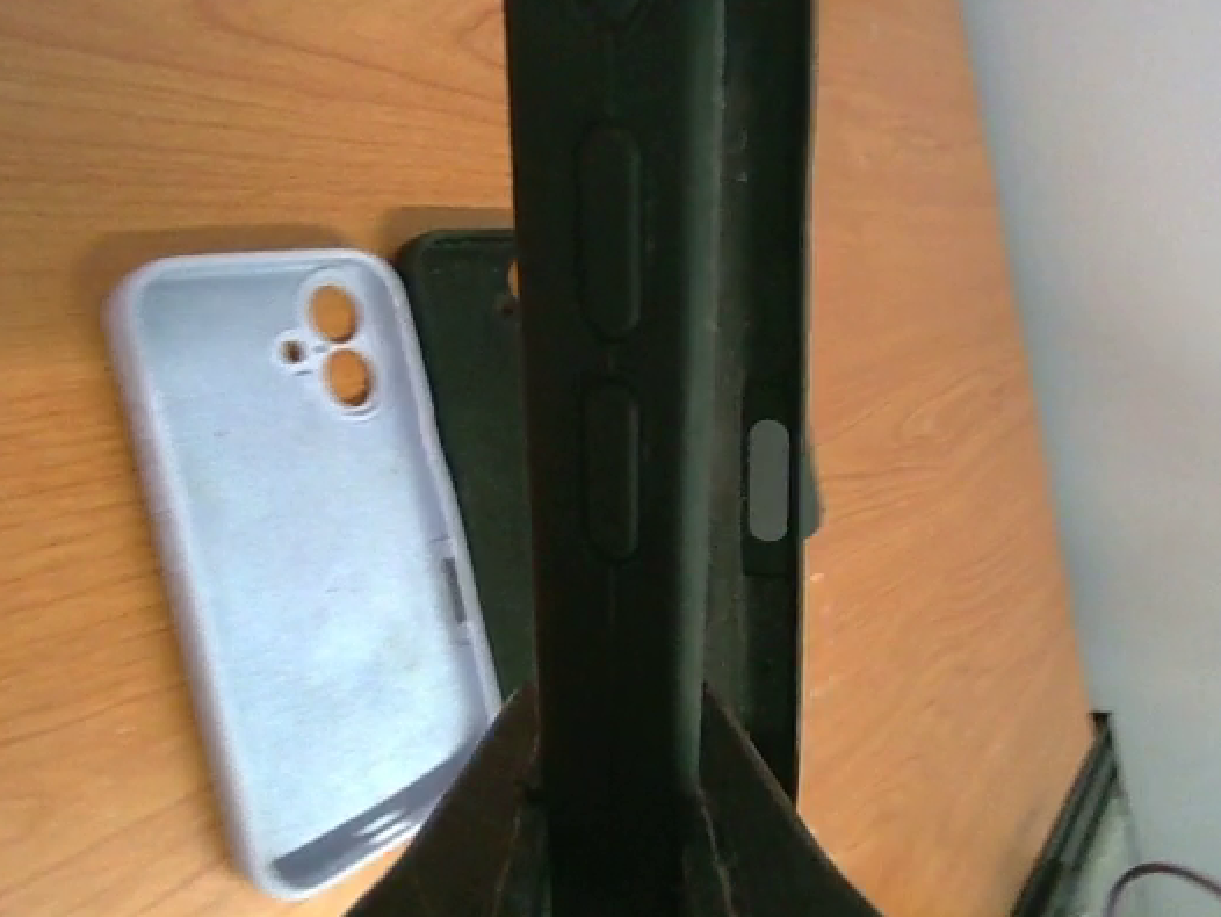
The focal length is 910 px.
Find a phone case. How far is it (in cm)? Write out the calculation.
Location: (298, 493)
Endpoints: (240, 253), (384, 849)
Span in the image = √((384 - 240)² + (849 - 253)²) = 613 px
Actual span ≈ 15.3 cm
Depth = focal length · actual span / span in the image = 910 · 15.3 / 613 = 22.7 cm
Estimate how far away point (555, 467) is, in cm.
6.7
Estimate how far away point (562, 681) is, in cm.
7.1
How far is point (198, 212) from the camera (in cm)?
22.2
